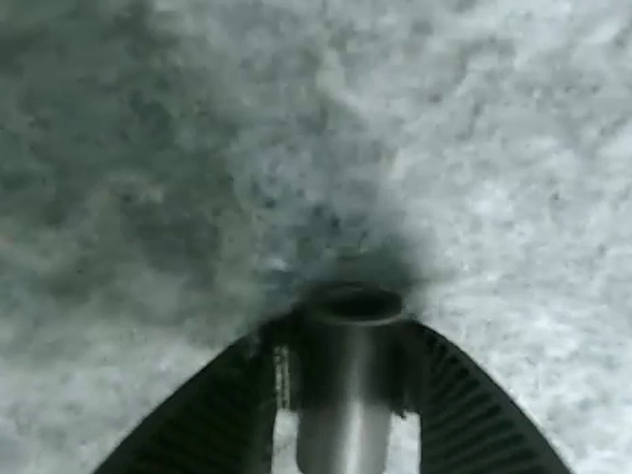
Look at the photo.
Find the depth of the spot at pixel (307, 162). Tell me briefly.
Around 11.2 cm.
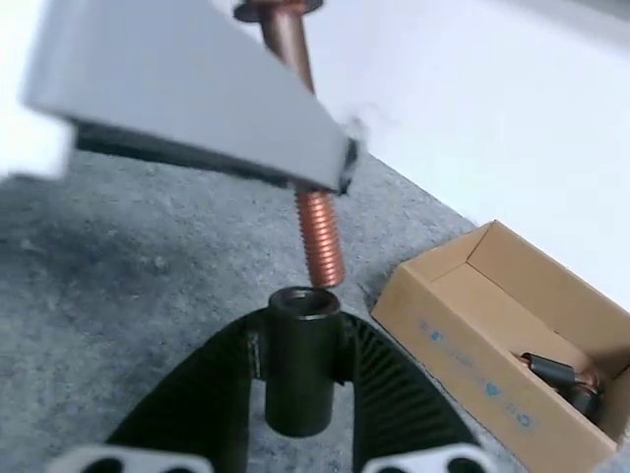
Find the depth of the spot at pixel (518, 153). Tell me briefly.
Around 44.4 cm.
